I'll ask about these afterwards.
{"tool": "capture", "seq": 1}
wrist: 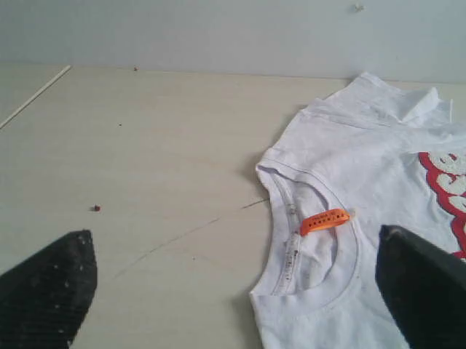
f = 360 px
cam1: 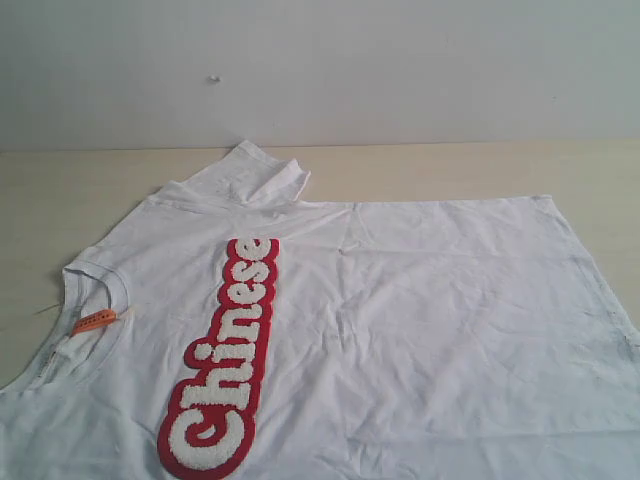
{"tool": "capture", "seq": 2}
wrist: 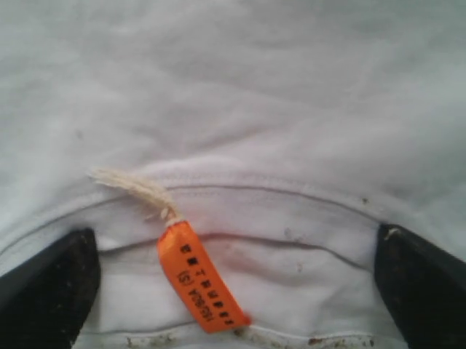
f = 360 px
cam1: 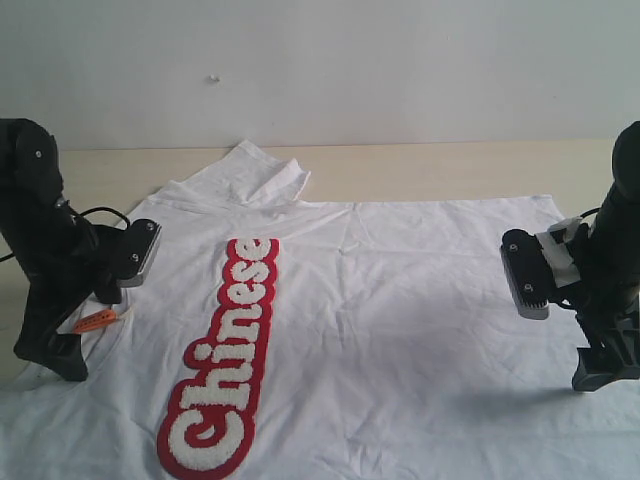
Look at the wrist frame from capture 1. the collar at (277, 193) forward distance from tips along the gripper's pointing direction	26 centimeters
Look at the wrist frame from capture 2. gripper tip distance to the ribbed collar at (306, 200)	3 centimeters
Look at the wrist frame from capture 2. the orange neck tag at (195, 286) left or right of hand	left
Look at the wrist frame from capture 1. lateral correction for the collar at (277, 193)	right
